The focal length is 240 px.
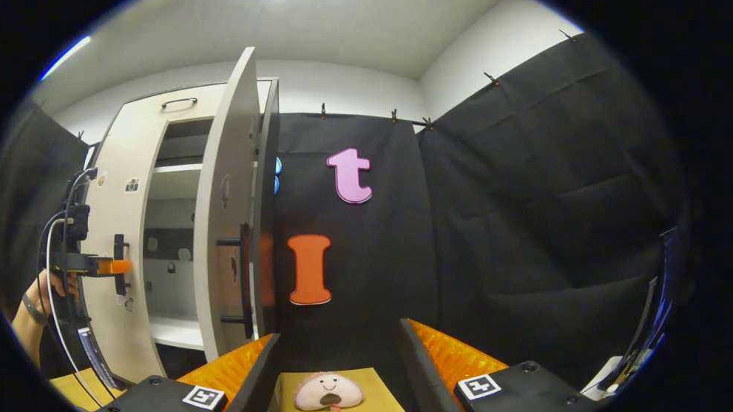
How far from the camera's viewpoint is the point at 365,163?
0.94 meters

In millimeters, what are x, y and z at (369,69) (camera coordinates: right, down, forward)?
(84, -1548, 2012)

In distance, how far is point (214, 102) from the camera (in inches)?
17.71

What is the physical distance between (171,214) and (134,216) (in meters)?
0.28

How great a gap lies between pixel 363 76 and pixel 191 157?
1.89m

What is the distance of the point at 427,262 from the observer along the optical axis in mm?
869

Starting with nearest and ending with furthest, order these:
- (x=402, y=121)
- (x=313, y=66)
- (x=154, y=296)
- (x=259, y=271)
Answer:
1. (x=259, y=271)
2. (x=154, y=296)
3. (x=402, y=121)
4. (x=313, y=66)

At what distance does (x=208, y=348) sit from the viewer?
0.15m

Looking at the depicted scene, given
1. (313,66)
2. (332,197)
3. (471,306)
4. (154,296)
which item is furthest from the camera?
(313,66)

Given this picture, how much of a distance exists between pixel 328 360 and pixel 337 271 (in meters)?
0.40

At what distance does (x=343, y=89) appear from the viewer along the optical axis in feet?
5.93

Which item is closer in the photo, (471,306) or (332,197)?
(471,306)

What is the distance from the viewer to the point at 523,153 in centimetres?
64.0

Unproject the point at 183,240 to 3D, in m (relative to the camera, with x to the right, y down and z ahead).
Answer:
(-0.549, 0.104, 0.554)

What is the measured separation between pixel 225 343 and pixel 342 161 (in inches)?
32.40

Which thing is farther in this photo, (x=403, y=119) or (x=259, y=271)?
(x=403, y=119)

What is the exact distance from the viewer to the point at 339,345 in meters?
0.72

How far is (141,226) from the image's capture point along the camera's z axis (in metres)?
0.32

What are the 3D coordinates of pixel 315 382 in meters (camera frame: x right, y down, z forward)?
(-0.125, 0.558, 0.477)

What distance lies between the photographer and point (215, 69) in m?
1.51

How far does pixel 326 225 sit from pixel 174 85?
7.013 ft

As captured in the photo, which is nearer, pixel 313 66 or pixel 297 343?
pixel 297 343

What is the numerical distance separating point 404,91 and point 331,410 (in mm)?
2537
